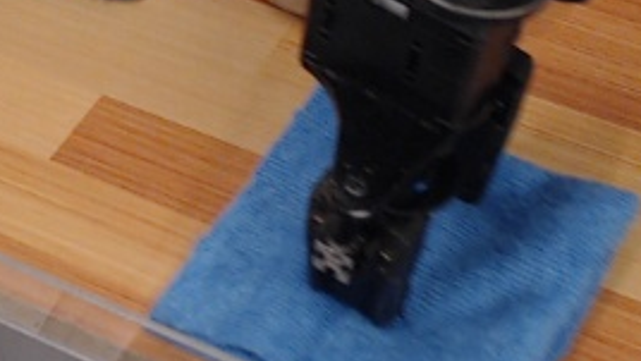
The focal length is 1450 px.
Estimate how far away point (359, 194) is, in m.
0.347
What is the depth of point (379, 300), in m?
0.379
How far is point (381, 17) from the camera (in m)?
0.355
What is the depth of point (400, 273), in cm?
36.8
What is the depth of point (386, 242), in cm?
36.2
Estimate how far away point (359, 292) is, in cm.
39.4
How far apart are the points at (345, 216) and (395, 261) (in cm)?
2.2
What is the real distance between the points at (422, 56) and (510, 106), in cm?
6.1
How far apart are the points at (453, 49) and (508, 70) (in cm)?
6.1
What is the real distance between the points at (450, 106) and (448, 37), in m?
0.021
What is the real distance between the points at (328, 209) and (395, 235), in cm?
1.9
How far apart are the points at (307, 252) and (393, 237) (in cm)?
3.2
